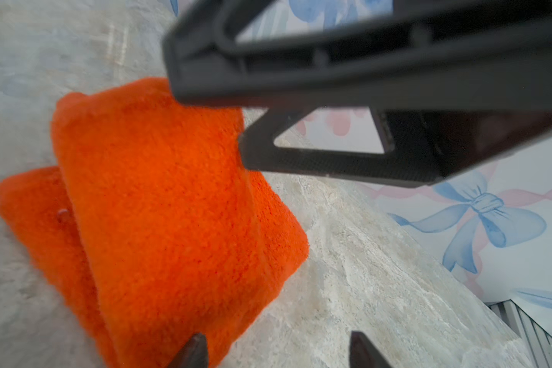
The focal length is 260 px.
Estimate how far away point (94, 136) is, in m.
0.100
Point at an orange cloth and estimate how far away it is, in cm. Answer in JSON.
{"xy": [168, 245], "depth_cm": 10.6}
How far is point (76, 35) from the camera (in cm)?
22.1
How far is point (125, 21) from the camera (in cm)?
26.9
